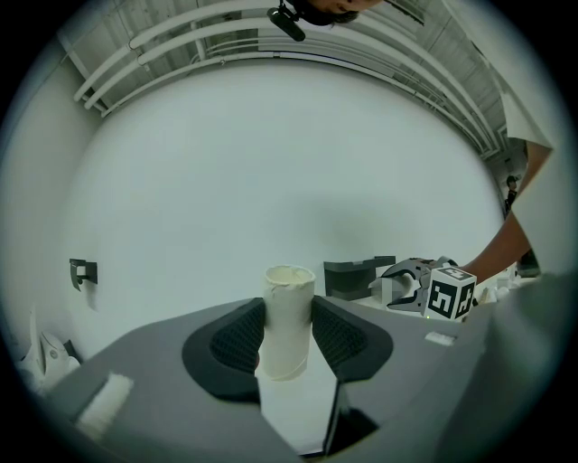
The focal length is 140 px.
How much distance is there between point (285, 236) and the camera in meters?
0.363

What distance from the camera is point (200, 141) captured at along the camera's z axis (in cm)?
40.2

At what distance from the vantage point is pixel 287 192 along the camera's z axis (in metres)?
0.383

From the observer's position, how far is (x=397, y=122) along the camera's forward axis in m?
0.537

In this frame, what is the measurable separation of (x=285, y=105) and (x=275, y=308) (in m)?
0.690

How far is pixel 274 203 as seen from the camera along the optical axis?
37.4cm

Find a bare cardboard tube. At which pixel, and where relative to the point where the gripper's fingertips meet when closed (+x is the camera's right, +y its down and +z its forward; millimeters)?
[289,288], offset (-8, -9, -12)

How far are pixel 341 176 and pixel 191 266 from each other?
1.735ft

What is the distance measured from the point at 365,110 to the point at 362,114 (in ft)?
0.181

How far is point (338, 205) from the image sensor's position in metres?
0.389

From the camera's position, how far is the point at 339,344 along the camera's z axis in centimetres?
6.9

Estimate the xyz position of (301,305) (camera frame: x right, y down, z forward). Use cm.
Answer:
(0.9, 6.0, 9.9)

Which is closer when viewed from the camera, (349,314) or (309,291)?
(349,314)

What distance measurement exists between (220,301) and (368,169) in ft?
2.071

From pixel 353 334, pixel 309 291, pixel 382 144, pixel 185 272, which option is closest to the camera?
pixel 353 334

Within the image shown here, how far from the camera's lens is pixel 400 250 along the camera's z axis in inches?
15.26

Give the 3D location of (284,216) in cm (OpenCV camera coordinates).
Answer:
(-1.5, -3.5, 37.1)

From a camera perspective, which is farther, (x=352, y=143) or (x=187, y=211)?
(x=352, y=143)
